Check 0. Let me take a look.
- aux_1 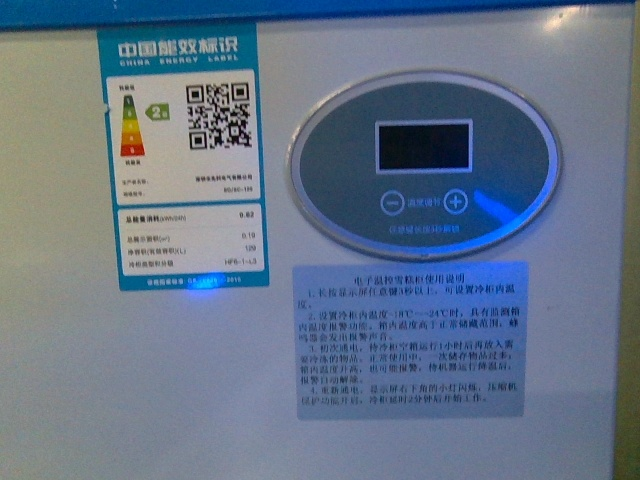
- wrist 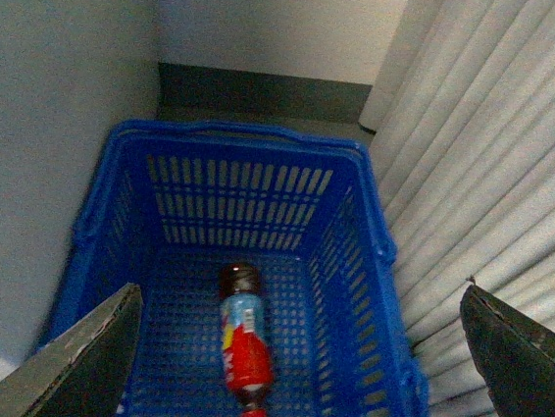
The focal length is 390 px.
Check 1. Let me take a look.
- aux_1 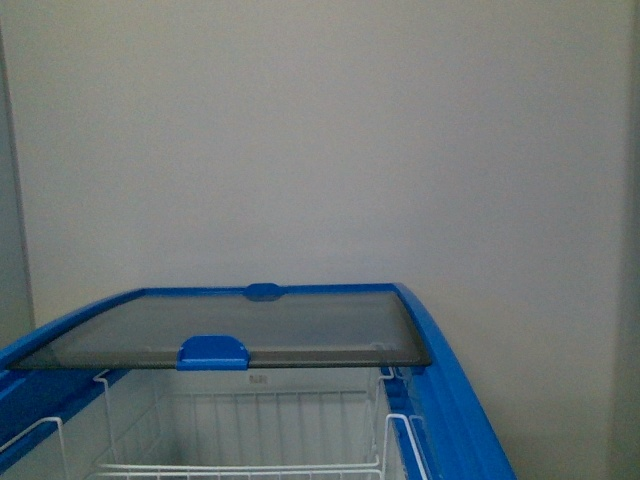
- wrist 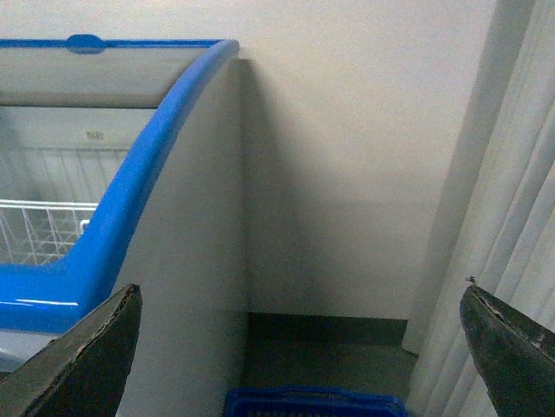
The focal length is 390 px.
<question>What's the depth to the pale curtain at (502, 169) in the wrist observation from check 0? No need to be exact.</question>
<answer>Approx. 0.40 m.</answer>
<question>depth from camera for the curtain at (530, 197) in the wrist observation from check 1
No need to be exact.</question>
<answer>Approx. 0.50 m.</answer>
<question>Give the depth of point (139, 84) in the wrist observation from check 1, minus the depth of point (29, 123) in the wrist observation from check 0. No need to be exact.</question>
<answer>0.20 m.</answer>
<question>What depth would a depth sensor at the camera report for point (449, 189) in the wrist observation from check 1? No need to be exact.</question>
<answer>Approx. 0.76 m.</answer>
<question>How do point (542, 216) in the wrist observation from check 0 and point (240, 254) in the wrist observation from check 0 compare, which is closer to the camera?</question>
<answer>Point (542, 216) in the wrist observation from check 0.</answer>
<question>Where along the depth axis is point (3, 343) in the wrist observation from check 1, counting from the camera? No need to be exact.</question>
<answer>Approx. 0.25 m.</answer>
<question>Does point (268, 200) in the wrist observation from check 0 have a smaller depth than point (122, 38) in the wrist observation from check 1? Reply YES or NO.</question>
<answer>YES.</answer>
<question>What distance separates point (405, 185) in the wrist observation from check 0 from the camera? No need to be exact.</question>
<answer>Approx. 0.62 m.</answer>
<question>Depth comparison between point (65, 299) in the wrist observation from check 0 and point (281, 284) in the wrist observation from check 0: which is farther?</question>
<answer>Point (281, 284) in the wrist observation from check 0.</answer>
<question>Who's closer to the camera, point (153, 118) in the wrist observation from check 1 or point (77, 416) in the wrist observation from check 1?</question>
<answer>Point (77, 416) in the wrist observation from check 1.</answer>
